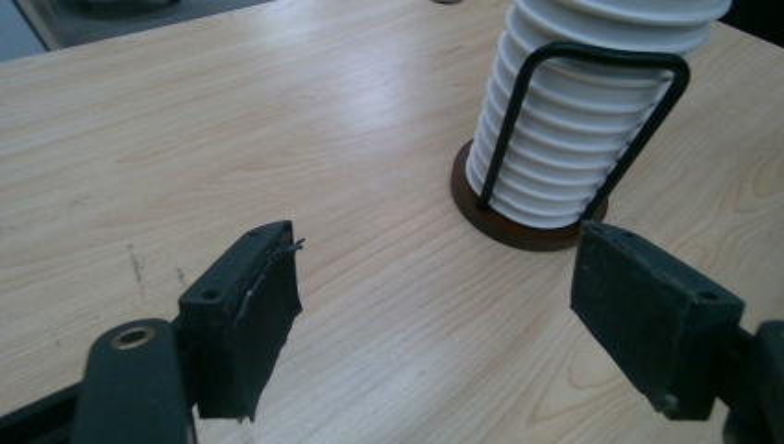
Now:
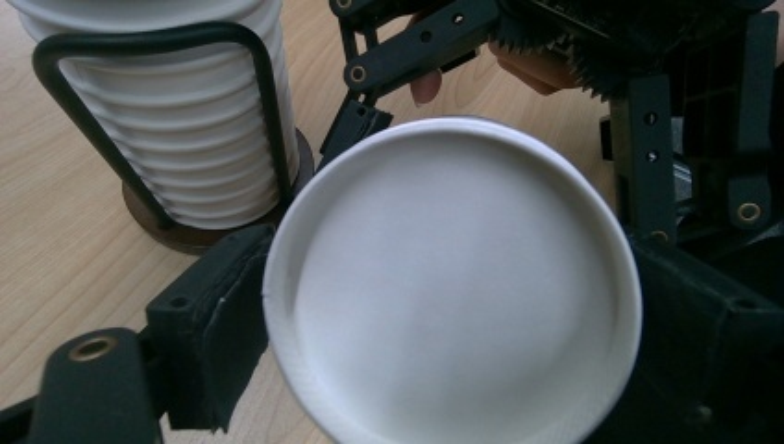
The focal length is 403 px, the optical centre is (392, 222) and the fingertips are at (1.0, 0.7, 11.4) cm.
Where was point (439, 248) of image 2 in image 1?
out of view
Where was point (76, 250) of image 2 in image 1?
[407, 204]
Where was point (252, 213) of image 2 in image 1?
[553, 221]
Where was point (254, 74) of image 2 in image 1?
[654, 104]
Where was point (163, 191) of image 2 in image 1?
[506, 175]
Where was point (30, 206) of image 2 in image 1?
[383, 163]
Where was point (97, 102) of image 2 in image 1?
[526, 96]
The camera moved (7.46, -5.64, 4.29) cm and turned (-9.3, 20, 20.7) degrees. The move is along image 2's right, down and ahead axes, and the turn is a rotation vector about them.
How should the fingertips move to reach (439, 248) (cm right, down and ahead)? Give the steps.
In image 1: out of view, so can't triangulate
Depth ≈ 7.4 cm
Right of the camera = (x - centre x) * depth / focal length = (439 - 392) * 7.4 / 403 = 0.9 cm
Down from the camera = (y - centre y) * depth / focal length = (248 - 222) * 7.4 / 403 = 0.5 cm
From the fingertips = (right, down, depth) - fingertips = (0.9, 0.5, 7.4) - (1.0, 0.7, 11.4) = (-0.1, -0.2, -4.0) cm
Is that point where the fingertips would close? maybe
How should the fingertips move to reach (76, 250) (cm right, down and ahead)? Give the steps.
In image 1: (407, 204)
Lens distortion: small
Without the rotation = (407, 204) rotated by (9.3, -20, -20.7) degrees = (243, 158)
Parallax in x = 243 - 76 = 167 px
Pixels from centre = 243 - 392 = -149 px
Depth = (focal length * move right - pixels from centre * move ahead) / parallax = (403 * 7.46 - (-149) * 4.29) / 167 = (3006.38 - (-639.21)) / 167 = 3645.59 / 167 = 21.8 cm
Right of the camera ≈ -17.3 cm
Down from the camera ≈ 1.6 cm
From the fingertips = (right, down, depth) - fingertips = (-17.3, 1.6, 21.8) - (1.0, 0.7, 11.4) = (-18.3, 0.9, 10.4) cm
Is that point where the fingertips would close? no
